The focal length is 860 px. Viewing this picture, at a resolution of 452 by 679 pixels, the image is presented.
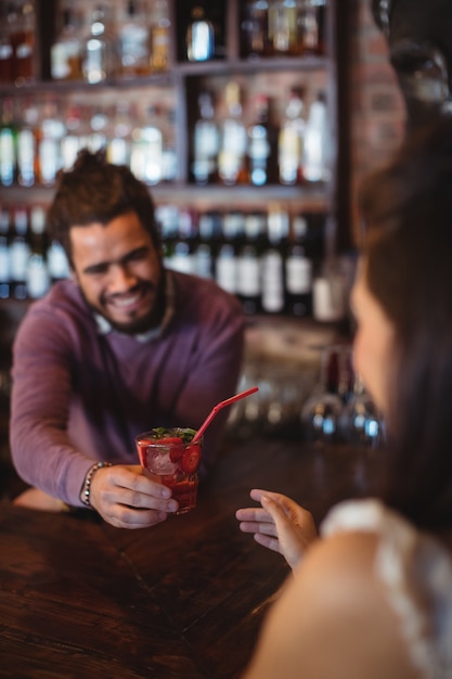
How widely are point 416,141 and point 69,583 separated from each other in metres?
1.00

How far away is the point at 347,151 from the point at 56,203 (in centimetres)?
152

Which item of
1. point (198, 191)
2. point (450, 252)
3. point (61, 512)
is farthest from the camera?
point (198, 191)

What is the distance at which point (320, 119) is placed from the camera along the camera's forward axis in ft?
11.1

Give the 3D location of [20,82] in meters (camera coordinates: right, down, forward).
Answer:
(-0.93, -1.15, 3.86)

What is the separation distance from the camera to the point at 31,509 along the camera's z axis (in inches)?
76.0

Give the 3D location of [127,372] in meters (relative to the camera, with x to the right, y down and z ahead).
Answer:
(-0.27, 0.09, 2.37)

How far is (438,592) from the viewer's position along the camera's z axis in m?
0.78

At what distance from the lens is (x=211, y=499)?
1984mm

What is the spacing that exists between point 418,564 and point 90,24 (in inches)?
143

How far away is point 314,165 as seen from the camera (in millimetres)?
3375

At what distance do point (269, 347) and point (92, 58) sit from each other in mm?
1483

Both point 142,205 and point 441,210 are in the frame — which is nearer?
point 441,210

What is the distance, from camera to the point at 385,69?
335cm

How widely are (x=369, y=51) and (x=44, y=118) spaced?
1589 mm

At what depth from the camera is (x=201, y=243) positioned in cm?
363

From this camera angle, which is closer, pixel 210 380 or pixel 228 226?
pixel 210 380

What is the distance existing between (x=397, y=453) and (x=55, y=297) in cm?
162

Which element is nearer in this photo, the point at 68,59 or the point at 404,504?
the point at 404,504

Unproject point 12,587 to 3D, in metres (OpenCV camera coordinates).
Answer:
(-0.37, 0.43, 1.50)

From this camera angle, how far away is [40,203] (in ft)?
13.8

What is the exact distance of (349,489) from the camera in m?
2.11

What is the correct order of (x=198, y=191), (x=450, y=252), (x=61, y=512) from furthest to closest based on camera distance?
(x=198, y=191) → (x=61, y=512) → (x=450, y=252)
